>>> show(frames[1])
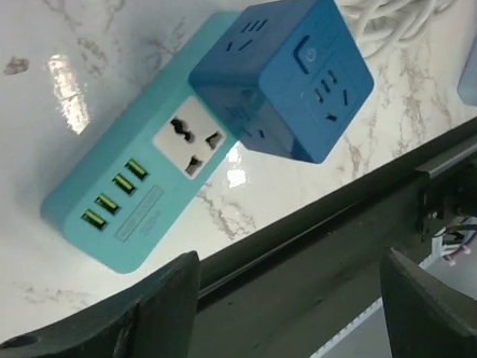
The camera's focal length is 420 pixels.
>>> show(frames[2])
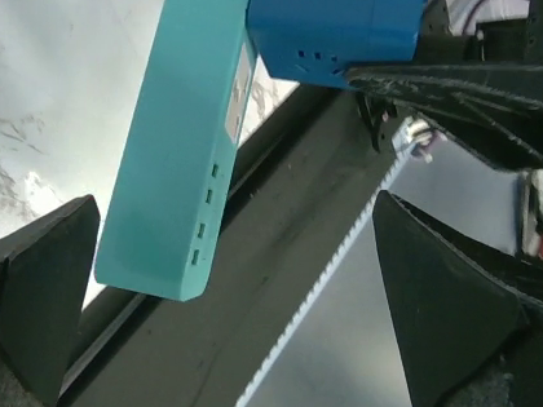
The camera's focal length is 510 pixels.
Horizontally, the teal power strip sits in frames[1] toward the left.
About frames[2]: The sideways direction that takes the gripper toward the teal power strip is left.
